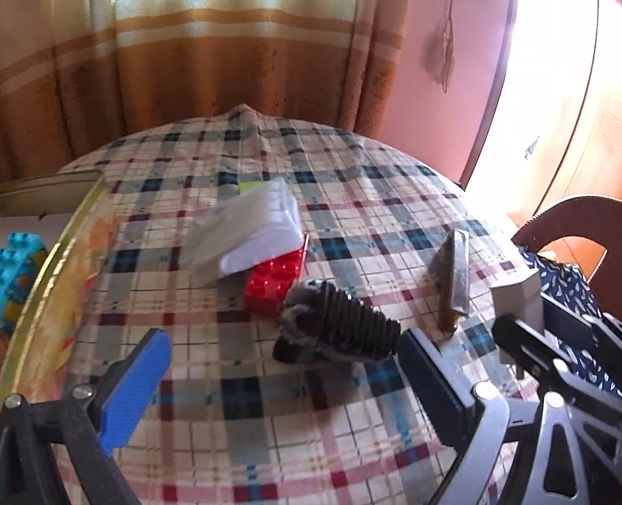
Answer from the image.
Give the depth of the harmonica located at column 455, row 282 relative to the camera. roughly 7.2 inches
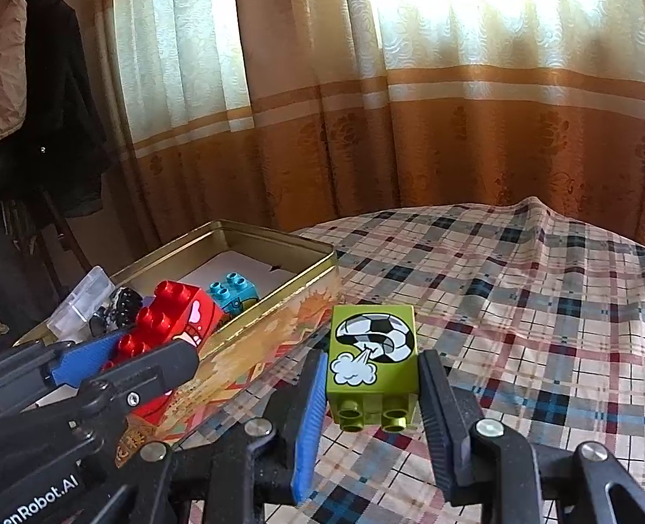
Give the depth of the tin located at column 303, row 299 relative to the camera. roughly 10.2 inches
